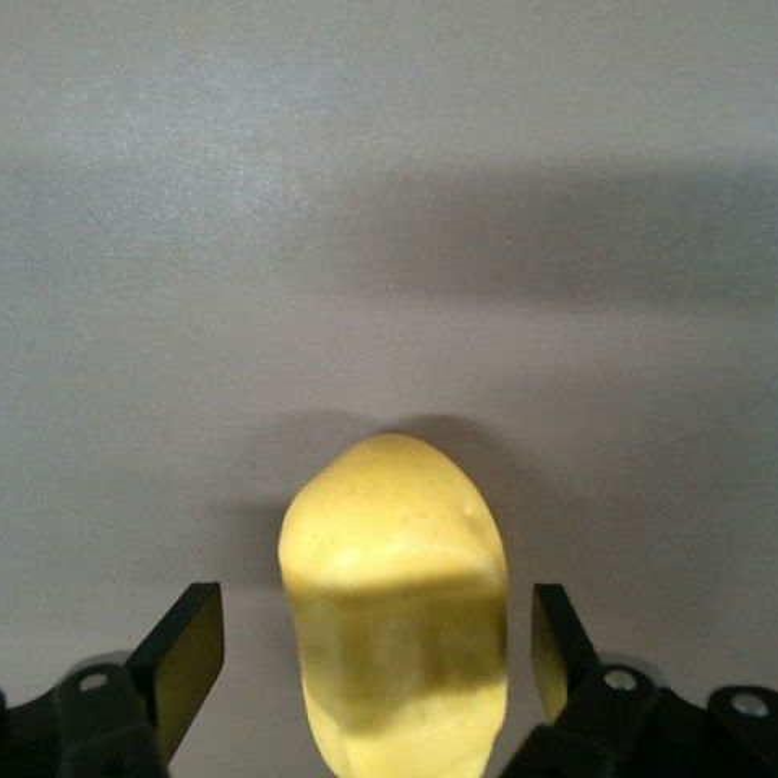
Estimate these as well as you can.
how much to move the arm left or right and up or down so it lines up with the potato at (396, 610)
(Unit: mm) 6 millimeters to the right, 24 millimeters up
